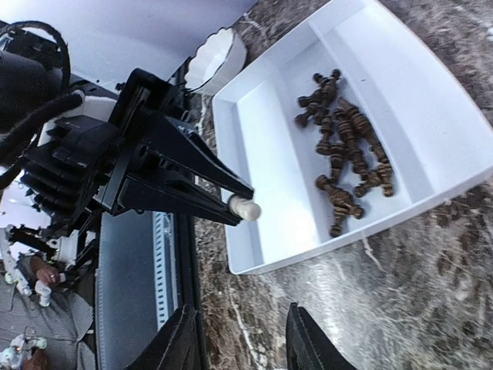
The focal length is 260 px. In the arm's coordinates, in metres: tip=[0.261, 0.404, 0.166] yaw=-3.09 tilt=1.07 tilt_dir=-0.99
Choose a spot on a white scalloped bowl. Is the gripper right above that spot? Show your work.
White scalloped bowl: pixel (226, 61)
Where the gripper would land: (361, 299)
Offset right in the image ≈ -0.127 m
Offset up in the image ≈ 0.342 m
Image right, in the arm's axes = (cos(yaw), sin(yaw)) = (cos(-3.09), sin(-3.09)) = (-0.999, -0.052)
Image up, in the arm's axes = (-sin(yaw), cos(yaw)) = (0.052, -0.999)
Move = offset right · image right + offset up · image up = -0.127 · (-0.999, -0.052) + 0.342 · (0.052, -0.999) = (0.145, -0.335) m
New position = tip + move = (0.261, 0.404) + (0.145, -0.335) = (0.406, 0.069) m
Length of the move = √(0.145² + (-0.335)²) = 0.365 m
Lined up (within 0.02 m)? 0.365 ≥ 0.02, so no
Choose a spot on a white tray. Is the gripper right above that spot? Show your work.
White tray: pixel (435, 135)
Where the gripper would land: (361, 299)
Offset right in the image ≈ 0.094 m
Offset up in the image ≈ 0.122 m
Image right, in the arm's axes = (cos(yaw), sin(yaw)) = (cos(-3.09), sin(-3.09)) = (-0.999, -0.052)
Image up, in the arm's axes = (-sin(yaw), cos(yaw)) = (0.052, -0.999)
Move = offset right · image right + offset up · image up = 0.094 · (-0.999, -0.052) + 0.122 · (0.052, -0.999) = (-0.088, -0.127) m
New position = tip + move = (0.261, 0.404) + (-0.088, -0.127) = (0.173, 0.277) m
Length of the move = √((-0.088)² + (-0.127)²) = 0.155 m
Lined up (within 0.02 m)? 0.155 ≥ 0.02, so no
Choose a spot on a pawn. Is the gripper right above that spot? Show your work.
Pawn: pixel (372, 181)
Where the gripper would land: (361, 299)
Offset right in the image ≈ 0.028 m
Offset up in the image ≈ 0.097 m
Image right, in the arm's axes = (cos(yaw), sin(yaw)) = (cos(-3.09), sin(-3.09)) = (-0.999, -0.052)
Image up, in the arm's axes = (-sin(yaw), cos(yaw)) = (0.052, -0.999)
Move = offset right · image right + offset up · image up = 0.028 · (-0.999, -0.052) + 0.097 · (0.052, -0.999) = (-0.023, -0.098) m
New position = tip + move = (0.261, 0.404) + (-0.023, -0.098) = (0.238, 0.306) m
Length of the move = √((-0.023)² + (-0.098)²) = 0.101 m
Lined up (within 0.02 m)? 0.101 ≥ 0.02, so no
